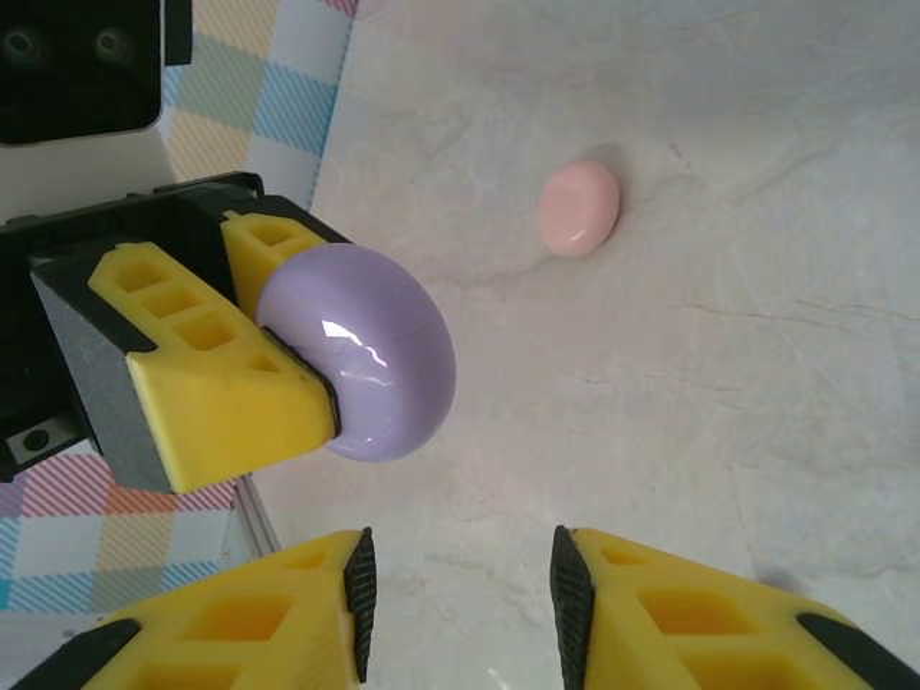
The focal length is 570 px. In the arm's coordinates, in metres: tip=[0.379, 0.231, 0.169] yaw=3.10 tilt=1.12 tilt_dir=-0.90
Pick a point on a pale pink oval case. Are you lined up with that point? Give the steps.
Pale pink oval case: pixel (580, 200)
Going straight down, the gripper lands at: (852, 532)
Error right in the picture ≈ -0.083 m
Error up in the picture ≈ 0.156 m
Picture right, in the arm's axes = (cos(yaw), sin(yaw)) = (cos(3.10), sin(3.10)) = (-0.999, 0.042)
Picture up, in the arm's axes = (-sin(yaw), cos(yaw)) = (-0.042, -0.999)
Move = error right × picture right + error up × picture up = -0.083 × (-0.999, 0.042) + 0.156 × (-0.042, -0.999) = (0.076, -0.159) m
Goal = tip + move = (0.379, 0.231) + (0.076, -0.159) = (0.455, 0.072) m
Distance to move = √(0.076² + (-0.159)²) = 0.176 m
Lined up (within 0.02 m)? 0.176 ≥ 0.02, so no
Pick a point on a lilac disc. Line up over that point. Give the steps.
Lilac disc: pixel (342, 305)
Going straight down, the gripper lands at: (852, 532)
Error right in the picture ≈ -0.016 m
Error up in the picture ≈ 0.046 m
Picture right, in the arm's axes = (cos(yaw), sin(yaw)) = (cos(3.10), sin(3.10)) = (-0.999, 0.042)
Picture up, in the arm's axes = (-sin(yaw), cos(yaw)) = (-0.042, -0.999)
Move = error right × picture right + error up × picture up = -0.016 × (-0.999, 0.042) + 0.046 × (-0.042, -0.999) = (0.014, -0.047) m
Goal = tip + move = (0.379, 0.231) + (0.014, -0.047) = (0.393, 0.184) m
Distance to move = √(0.014² + (-0.047)²) = 0.049 m
Lined up to begin with (within 0.02 m)? 0.049 ≥ 0.02, so no
